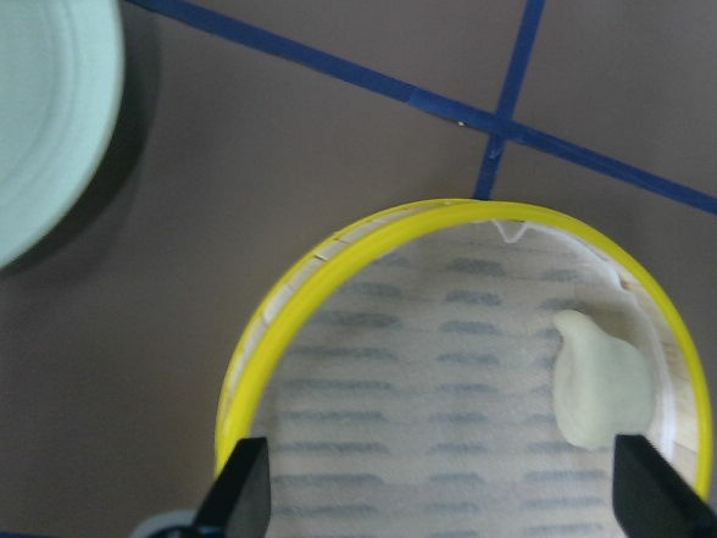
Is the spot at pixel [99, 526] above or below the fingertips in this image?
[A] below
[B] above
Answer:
[A] below
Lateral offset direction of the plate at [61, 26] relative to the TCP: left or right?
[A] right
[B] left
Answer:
[B] left
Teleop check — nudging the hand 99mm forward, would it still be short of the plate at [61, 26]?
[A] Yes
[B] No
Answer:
[B] No
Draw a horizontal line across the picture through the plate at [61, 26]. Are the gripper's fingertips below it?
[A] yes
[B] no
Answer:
[A] yes
